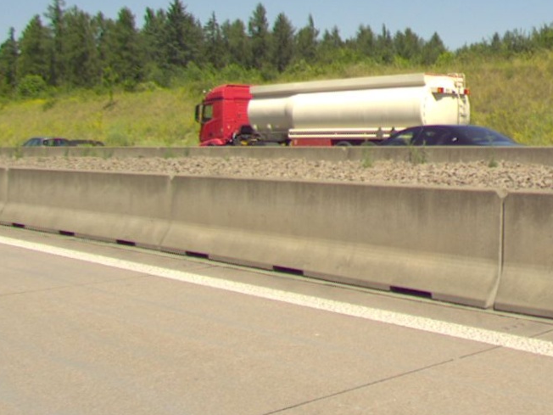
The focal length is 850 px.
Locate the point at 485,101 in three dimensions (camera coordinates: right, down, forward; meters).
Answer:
(6.26, -3.07, 24.86)

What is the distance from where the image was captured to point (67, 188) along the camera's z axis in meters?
14.9

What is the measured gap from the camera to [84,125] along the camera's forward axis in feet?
276

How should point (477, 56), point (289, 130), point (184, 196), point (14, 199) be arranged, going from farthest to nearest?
point (477, 56), point (289, 130), point (14, 199), point (184, 196)

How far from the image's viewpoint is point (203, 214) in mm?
11404

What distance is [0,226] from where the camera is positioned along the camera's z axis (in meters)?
16.8

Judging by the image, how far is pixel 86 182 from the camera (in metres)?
14.4

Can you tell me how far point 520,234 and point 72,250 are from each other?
7836 millimetres

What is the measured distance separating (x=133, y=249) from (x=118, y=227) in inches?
30.5

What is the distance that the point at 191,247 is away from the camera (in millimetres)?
11466

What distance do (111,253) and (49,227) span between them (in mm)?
3071

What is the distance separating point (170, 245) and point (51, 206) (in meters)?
4.24

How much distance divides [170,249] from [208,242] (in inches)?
31.6

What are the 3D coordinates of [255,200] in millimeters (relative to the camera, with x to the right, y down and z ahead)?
(-210, -90, 10450)

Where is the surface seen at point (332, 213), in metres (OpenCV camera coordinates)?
(0.62, 0.06, 9.19)

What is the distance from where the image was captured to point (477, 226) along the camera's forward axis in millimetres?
7471

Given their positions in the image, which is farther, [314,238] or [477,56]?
[477,56]

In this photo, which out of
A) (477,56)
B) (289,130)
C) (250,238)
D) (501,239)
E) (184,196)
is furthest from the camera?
(477,56)

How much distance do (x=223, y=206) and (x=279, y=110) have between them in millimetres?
22256

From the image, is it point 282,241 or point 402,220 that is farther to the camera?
point 282,241

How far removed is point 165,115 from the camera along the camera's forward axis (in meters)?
72.4

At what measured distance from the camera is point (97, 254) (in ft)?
41.1

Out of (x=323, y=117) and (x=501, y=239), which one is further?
(x=323, y=117)
